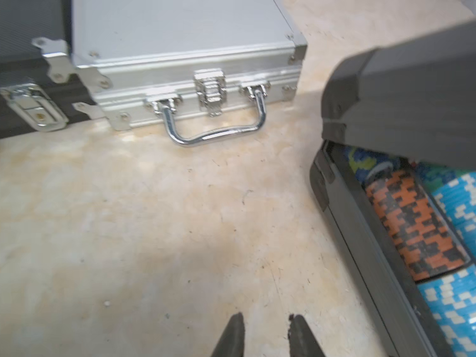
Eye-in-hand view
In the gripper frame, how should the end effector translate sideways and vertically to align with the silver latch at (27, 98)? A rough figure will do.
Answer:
Left by 18 cm; up by 8 cm
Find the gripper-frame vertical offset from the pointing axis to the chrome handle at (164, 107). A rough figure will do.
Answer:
Up by 7 cm
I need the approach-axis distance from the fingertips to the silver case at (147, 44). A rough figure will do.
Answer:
Approx. 15 cm
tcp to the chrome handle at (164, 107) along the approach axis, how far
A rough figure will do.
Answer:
Approx. 15 cm
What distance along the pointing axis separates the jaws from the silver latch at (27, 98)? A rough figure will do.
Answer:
Approx. 12 cm
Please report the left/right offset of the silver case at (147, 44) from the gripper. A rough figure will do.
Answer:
Left by 9 cm
